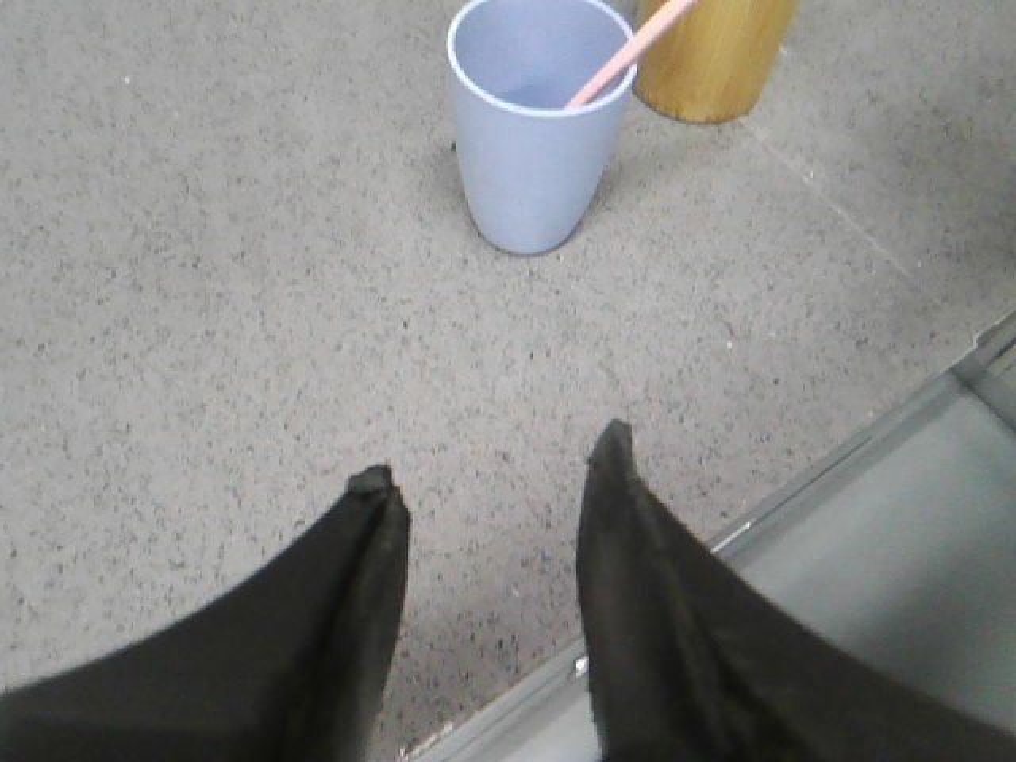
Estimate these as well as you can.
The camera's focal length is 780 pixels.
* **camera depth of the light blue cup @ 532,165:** 32.3 cm.
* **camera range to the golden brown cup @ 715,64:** 41.6 cm.
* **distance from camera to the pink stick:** 29.5 cm.
